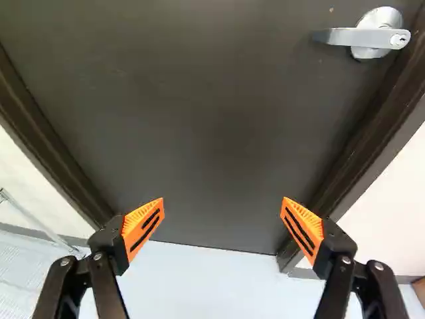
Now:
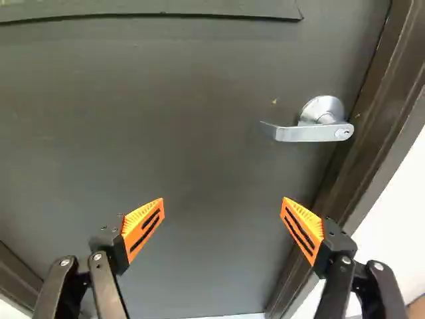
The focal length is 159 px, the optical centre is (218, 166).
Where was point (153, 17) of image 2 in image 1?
out of view
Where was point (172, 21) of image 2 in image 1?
out of view
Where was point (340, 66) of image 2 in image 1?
out of view
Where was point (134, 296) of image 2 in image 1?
[172, 216]
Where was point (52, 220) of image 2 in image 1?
[117, 131]
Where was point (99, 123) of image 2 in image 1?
[167, 25]
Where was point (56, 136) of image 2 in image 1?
[129, 39]
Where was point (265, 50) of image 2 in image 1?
out of view
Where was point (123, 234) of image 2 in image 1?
on the gripper
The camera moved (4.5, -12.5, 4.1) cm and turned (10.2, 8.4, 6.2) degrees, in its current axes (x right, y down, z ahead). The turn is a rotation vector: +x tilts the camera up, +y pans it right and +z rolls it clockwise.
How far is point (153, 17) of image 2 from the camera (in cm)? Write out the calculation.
Same point in image 1: out of view, so can't triangulate
Estimated depth ~ 21.9 cm
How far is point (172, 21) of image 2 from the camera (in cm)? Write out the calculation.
Same point in image 1: out of view, so can't triangulate
Estimated depth ~ 22.2 cm
